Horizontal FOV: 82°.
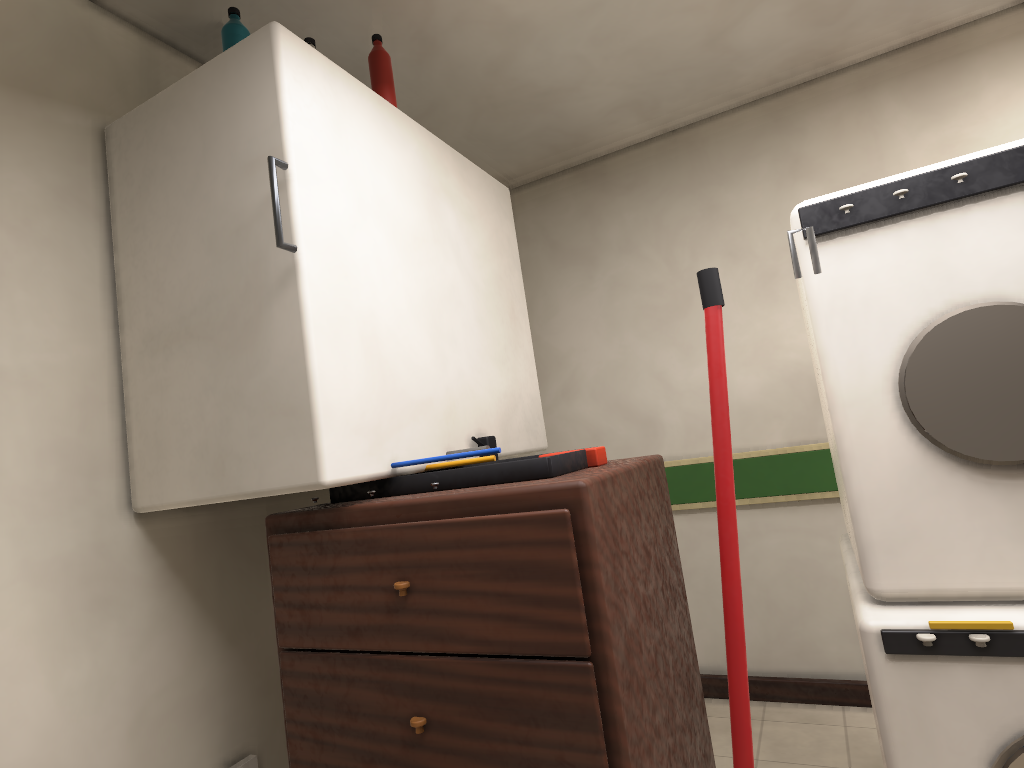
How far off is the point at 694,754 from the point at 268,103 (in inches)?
76.01

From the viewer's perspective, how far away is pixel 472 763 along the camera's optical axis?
1205mm

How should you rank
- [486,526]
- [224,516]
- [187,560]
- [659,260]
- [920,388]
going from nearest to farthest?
[486,526] < [920,388] < [187,560] < [224,516] < [659,260]

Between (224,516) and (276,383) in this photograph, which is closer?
(276,383)

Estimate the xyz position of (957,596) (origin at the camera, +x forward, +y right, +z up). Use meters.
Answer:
(1.292, 0.981, -0.468)

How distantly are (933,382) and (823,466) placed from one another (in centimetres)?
152.2

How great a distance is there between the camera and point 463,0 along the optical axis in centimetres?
199.4

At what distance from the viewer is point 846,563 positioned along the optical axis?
70.65 inches

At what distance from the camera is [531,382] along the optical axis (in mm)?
2392

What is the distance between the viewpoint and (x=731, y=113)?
2.948 metres

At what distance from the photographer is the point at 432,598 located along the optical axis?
126.2 centimetres

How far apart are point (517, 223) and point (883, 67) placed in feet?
6.243

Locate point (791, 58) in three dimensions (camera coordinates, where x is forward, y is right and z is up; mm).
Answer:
(2597, 1237, 1440)

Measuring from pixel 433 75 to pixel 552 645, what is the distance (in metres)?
2.170

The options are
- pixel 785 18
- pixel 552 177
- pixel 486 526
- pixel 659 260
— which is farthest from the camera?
pixel 552 177

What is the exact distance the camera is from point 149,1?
1816 millimetres

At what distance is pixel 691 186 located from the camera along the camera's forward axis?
119.09 inches

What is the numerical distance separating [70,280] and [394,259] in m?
0.870

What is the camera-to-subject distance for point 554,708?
3.702ft

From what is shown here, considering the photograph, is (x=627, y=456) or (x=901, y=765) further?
(x=627, y=456)

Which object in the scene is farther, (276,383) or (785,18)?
(785,18)

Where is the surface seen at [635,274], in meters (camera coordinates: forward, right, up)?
(3.143, 0.661, 0.586)

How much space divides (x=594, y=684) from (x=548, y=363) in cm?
235.7
